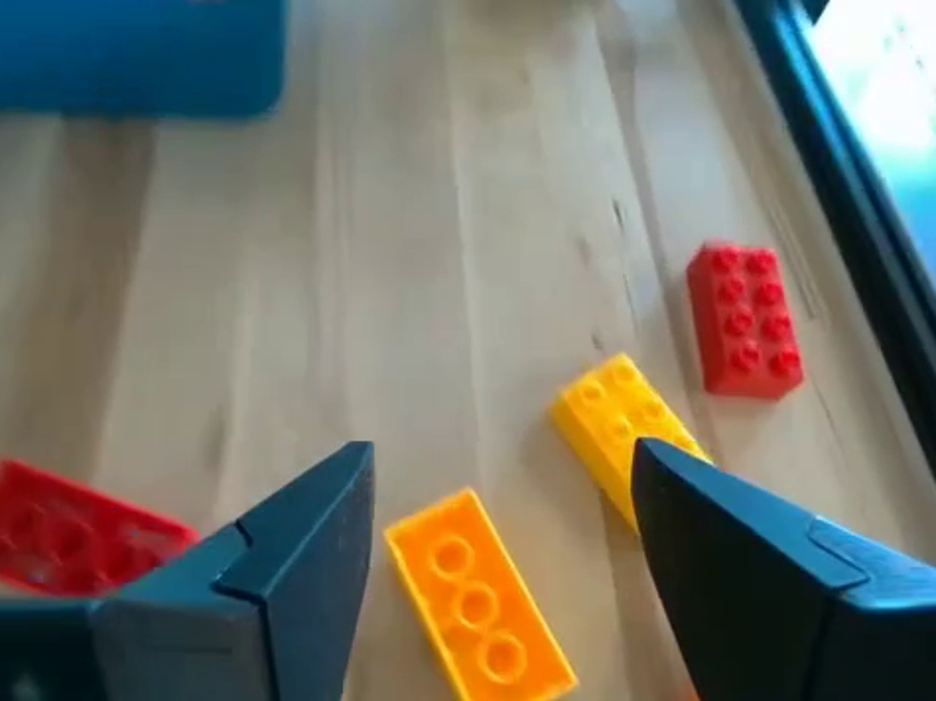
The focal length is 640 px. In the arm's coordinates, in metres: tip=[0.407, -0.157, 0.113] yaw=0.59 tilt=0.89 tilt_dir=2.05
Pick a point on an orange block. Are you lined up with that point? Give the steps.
Orange block: at (475, 595)
Going straight down, the gripper lands at: (444, 580)
Offset right in the image: about 0.009 m
Offset up in the image: about -0.004 m
Image right, in the arm's axes = (cos(yaw), sin(yaw)) = (cos(0.59), sin(0.59)) = (0.831, 0.556)
Image up, in the arm's axes = (-sin(yaw), cos(yaw)) = (-0.556, 0.831)
Move = offset right * image right + offset up * image up = 0.009 * (0.831, 0.556) + (-0.004) * (-0.556, 0.831) = (0.010, 0.002) m
New position = tip + move = (0.407, -0.157) + (0.010, 0.002) = (0.417, -0.155) m
Length of the move = sqrt(0.010^2 + 0.002^2) = 0.010 m
Lined up (within 0.02 m)? 0.010 < 0.02, so yes
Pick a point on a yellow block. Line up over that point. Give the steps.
Yellow block: at (619, 432)
Going straight down, the gripper lands at: (444, 580)
Offset right in the image: about 0.062 m
Offset up in the image: about 0.053 m
Image right, in the arm's axes = (cos(yaw), sin(yaw)) = (cos(0.59), sin(0.59)) = (0.831, 0.556)
Image up, in the arm's axes = (-sin(yaw), cos(yaw)) = (-0.556, 0.831)
Move = offset right * image right + offset up * image up = 0.062 * (0.831, 0.556) + 0.053 * (-0.556, 0.831) = (0.022, 0.079) m
New position = tip + move = (0.407, -0.157) + (0.022, 0.079) = (0.429, -0.078) m
Length of the move = sqrt(0.022^2 + 0.079^2) = 0.082 m
Lined up before the move (within 0.02 m)? 0.082 >= 0.02, so no
